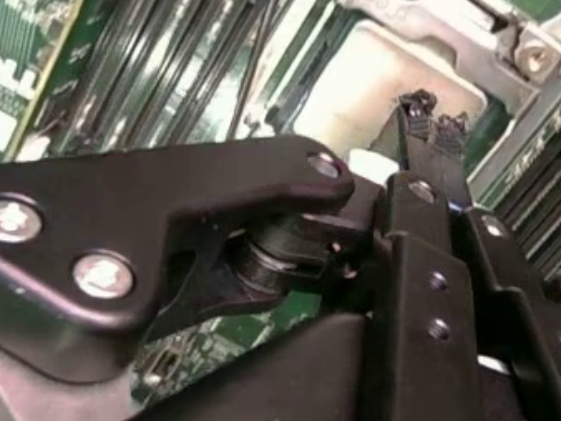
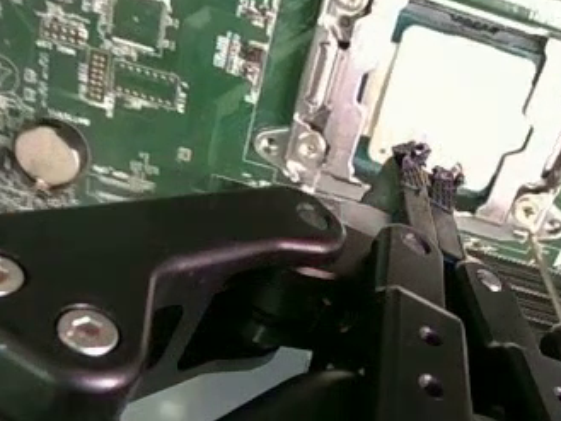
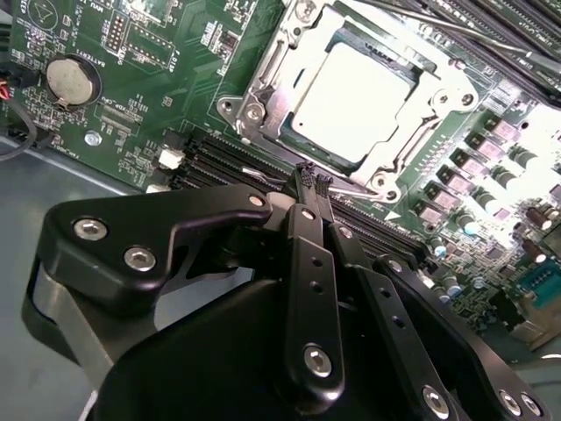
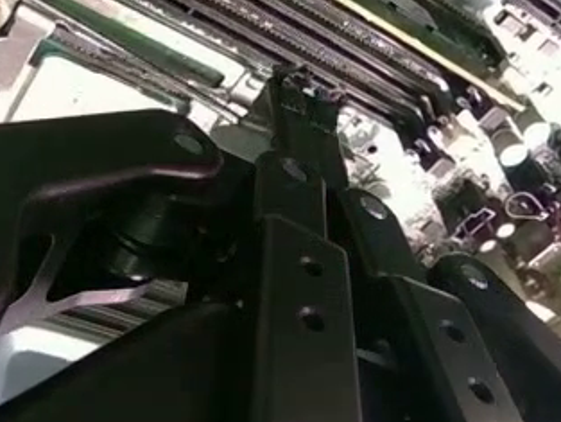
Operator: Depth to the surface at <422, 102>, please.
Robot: 19.6 centimetres
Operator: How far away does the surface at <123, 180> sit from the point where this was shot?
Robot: 9.9 centimetres
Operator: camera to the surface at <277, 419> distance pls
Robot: 6.9 centimetres
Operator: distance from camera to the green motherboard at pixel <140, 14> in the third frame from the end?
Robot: 20.1 centimetres
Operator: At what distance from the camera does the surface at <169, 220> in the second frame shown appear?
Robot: 9.9 centimetres
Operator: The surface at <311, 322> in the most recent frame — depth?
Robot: 8.7 centimetres
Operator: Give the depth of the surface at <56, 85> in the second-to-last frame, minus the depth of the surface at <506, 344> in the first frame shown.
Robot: 5.5 centimetres
